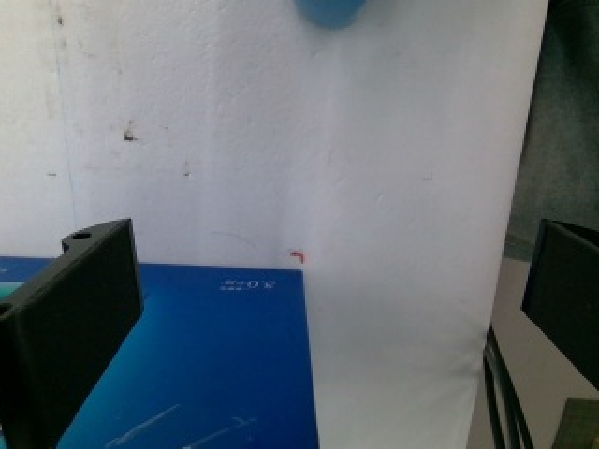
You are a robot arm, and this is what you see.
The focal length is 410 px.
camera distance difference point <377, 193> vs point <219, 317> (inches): 2.3
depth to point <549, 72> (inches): 13.9
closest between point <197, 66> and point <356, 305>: point <197, 66>
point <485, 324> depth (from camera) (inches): 11.9
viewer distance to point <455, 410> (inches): 12.7
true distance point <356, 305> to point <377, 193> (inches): 3.3
